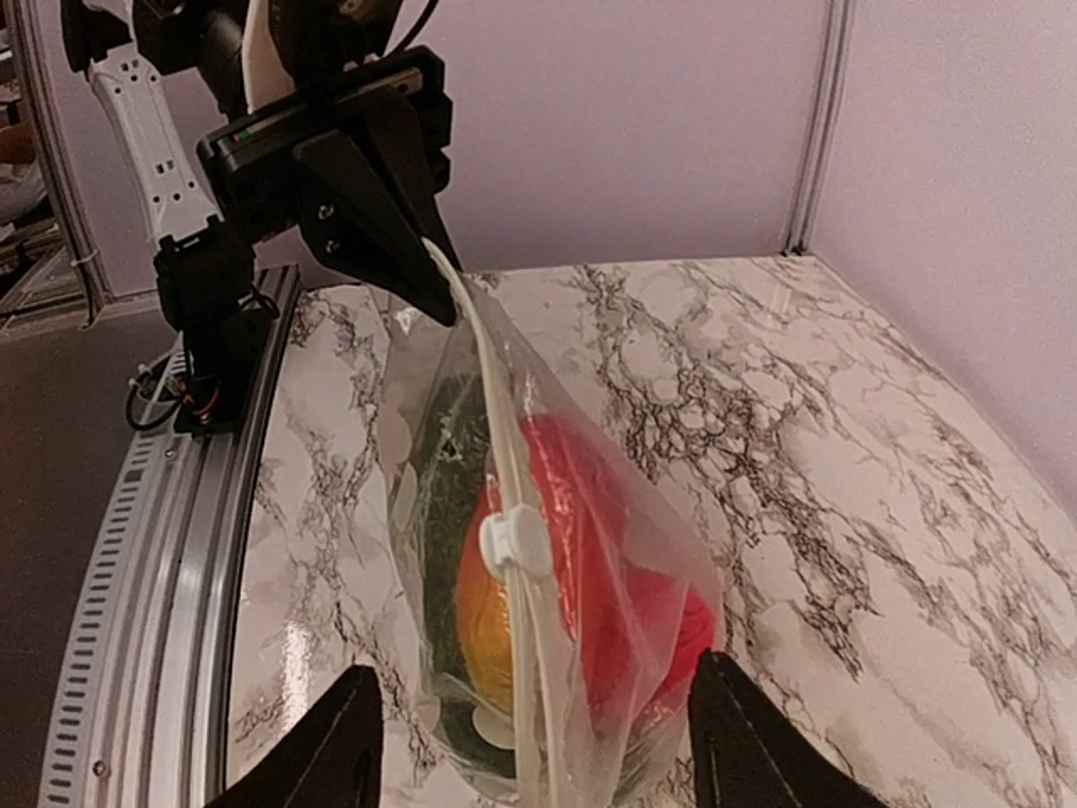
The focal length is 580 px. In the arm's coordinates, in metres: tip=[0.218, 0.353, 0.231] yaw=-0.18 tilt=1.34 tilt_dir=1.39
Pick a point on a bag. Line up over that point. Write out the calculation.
Bag: pixel (541, 590)
Going straight down, the gripper lands at: (529, 719)
Offset right in the picture ≈ 0.002 m
Offset up in the picture ≈ 0.025 m
Picture right, in the arm's axes = (cos(yaw), sin(yaw)) = (cos(-0.18), sin(-0.18)) = (0.984, -0.179)
Picture up, in the arm's axes = (-sin(yaw), cos(yaw)) = (0.179, 0.984)
Move = offset right · picture right + offset up · picture up = 0.002 · (0.984, -0.179) + 0.025 · (0.179, 0.984) = (0.006, 0.024) m
Goal = tip + move = (0.218, 0.353) + (0.006, 0.024) = (0.224, 0.377) m
Distance to move = √(0.006² + 0.024²) = 0.025 m
Lined up before moving (within 0.02 m)? 0.025 ≥ 0.02, so no
